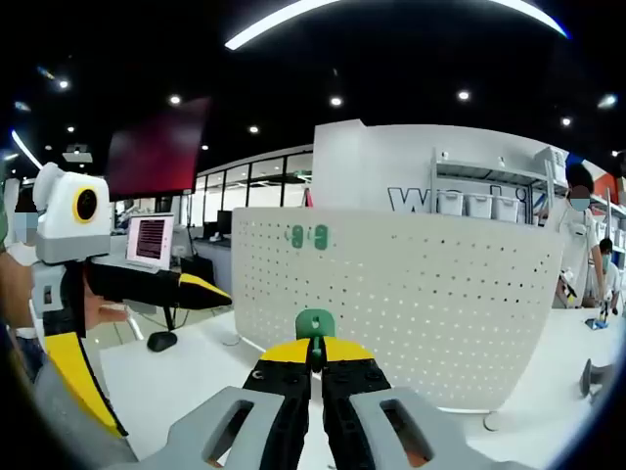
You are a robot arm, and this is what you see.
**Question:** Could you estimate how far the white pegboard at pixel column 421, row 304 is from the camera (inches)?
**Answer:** Maybe 11.3 inches.

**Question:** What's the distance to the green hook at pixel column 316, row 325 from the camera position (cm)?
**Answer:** I'd say 12.5 centimeters.

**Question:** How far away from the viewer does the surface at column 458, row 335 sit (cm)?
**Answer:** 25.3 centimeters, roughly.

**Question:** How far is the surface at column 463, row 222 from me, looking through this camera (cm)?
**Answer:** It's roughly 24.8 centimeters from the lens.

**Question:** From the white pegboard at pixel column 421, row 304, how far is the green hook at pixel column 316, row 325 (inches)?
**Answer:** Just about 9.3 inches.

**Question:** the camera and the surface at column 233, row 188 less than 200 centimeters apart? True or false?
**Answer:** False.

